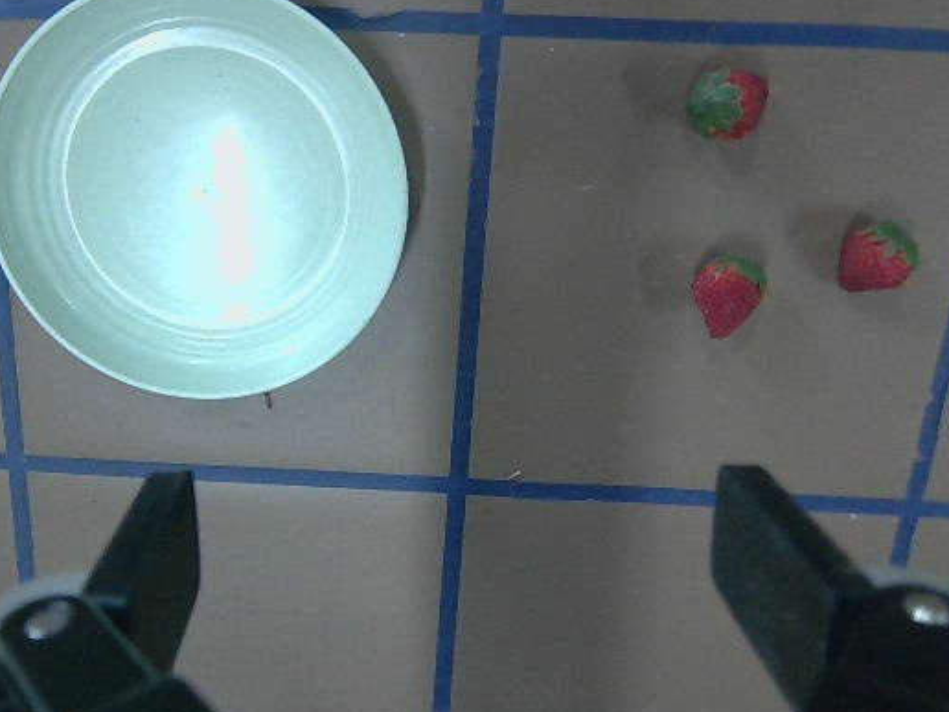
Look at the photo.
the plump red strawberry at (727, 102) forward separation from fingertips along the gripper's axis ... 0.233 meters
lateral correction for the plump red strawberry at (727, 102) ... right: 0.128 meters
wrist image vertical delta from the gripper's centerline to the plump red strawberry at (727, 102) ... up: 0.069 meters
